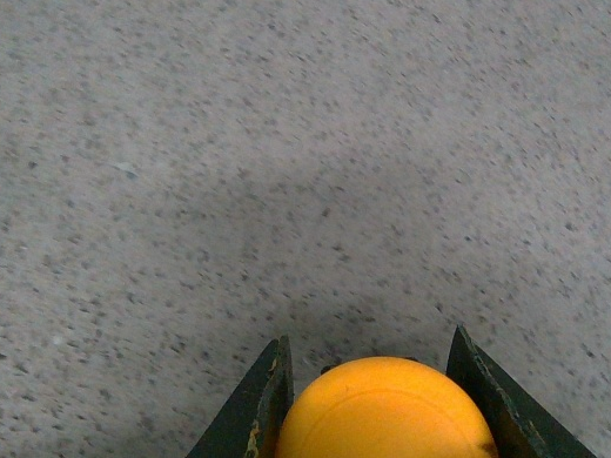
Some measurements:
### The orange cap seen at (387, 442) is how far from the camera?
That's 0.073 m.

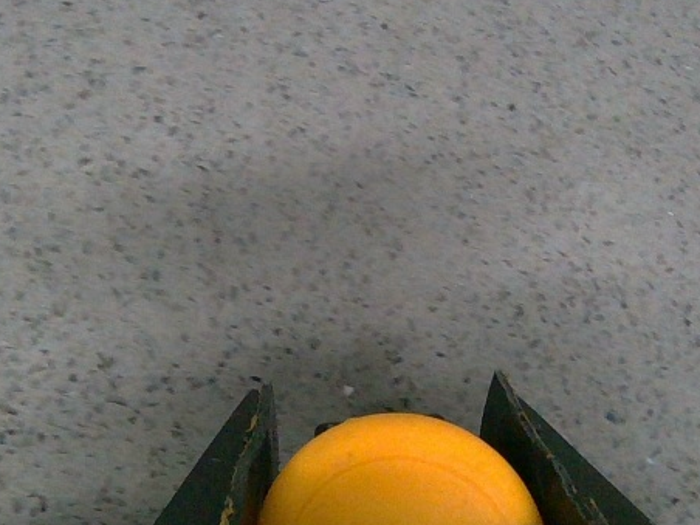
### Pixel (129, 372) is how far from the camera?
That's 0.145 m.

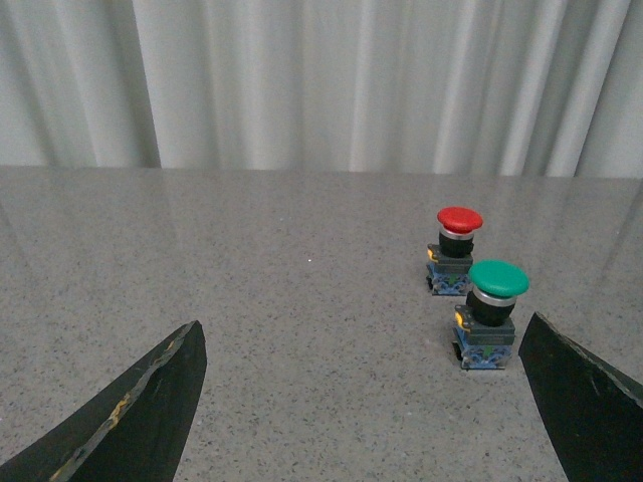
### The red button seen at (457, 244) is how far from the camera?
That's 0.344 m.

